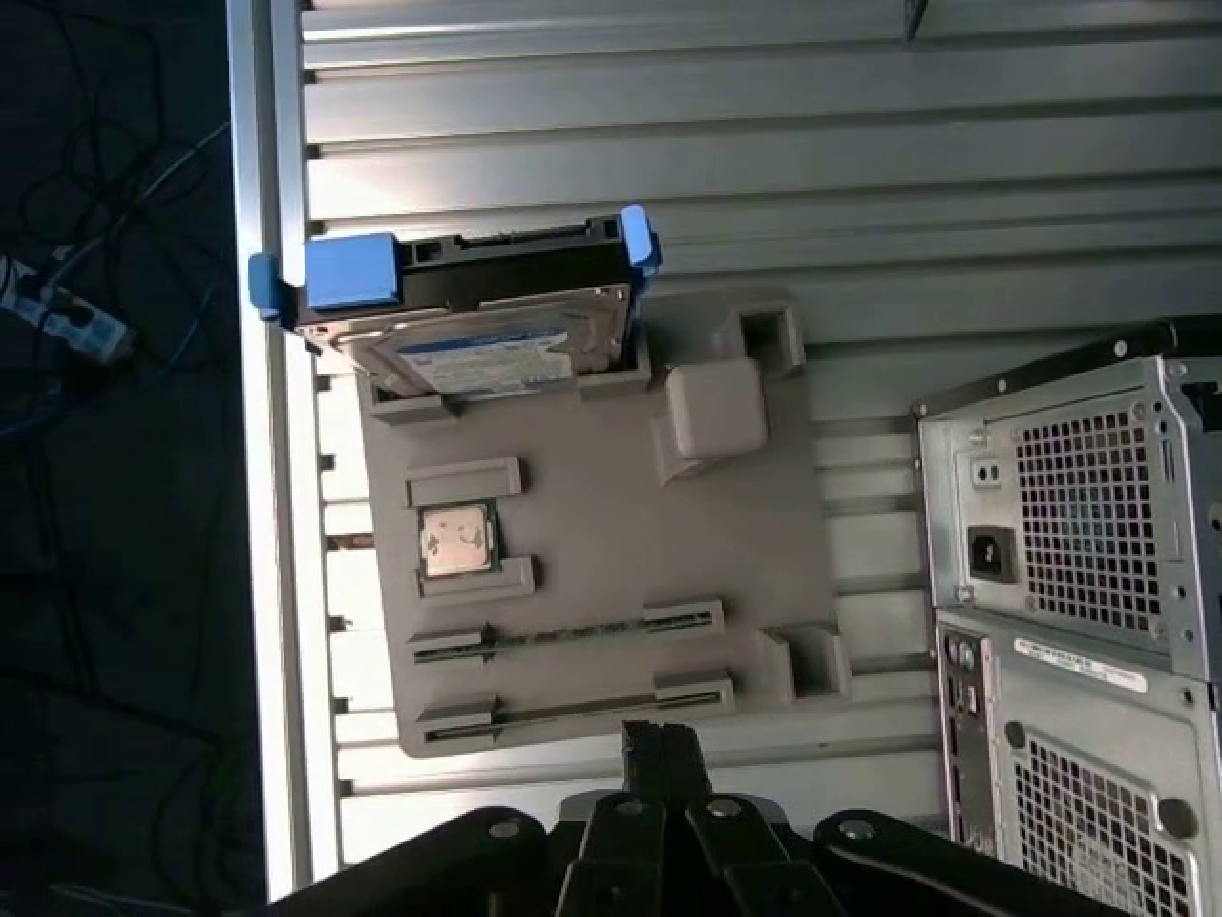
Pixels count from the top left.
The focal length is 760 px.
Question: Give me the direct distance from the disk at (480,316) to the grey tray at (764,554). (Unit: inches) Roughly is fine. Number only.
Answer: 8

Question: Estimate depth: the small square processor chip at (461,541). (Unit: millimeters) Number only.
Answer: 355

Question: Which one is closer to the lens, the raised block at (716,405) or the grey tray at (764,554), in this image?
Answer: raised block

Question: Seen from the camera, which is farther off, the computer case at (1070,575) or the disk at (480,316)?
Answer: computer case

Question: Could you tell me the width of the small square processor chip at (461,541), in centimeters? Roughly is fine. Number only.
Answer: 3

